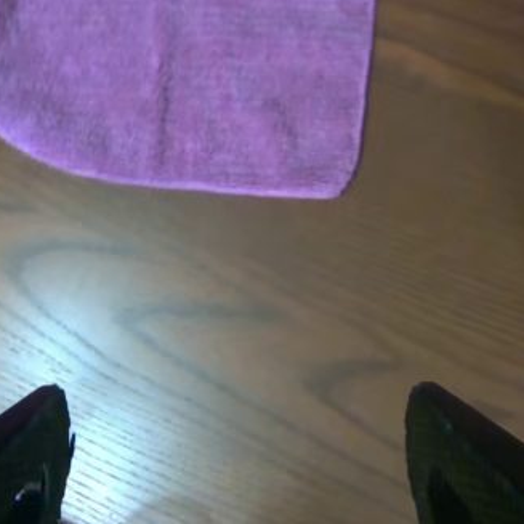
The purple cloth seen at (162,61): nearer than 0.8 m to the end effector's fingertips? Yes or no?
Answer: Yes
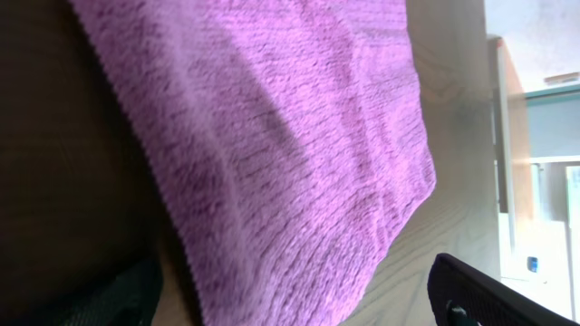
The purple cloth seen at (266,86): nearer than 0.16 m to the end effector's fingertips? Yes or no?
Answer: Yes
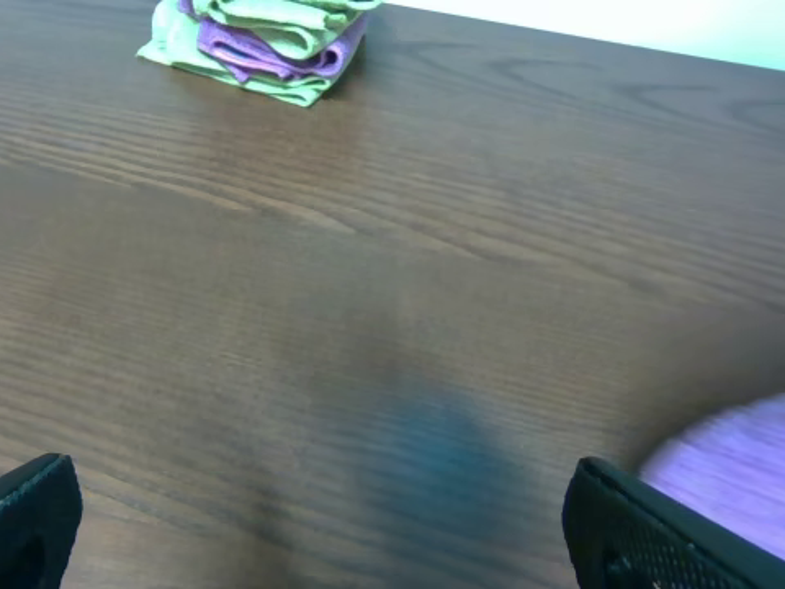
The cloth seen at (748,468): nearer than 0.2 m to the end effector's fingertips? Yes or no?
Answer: No
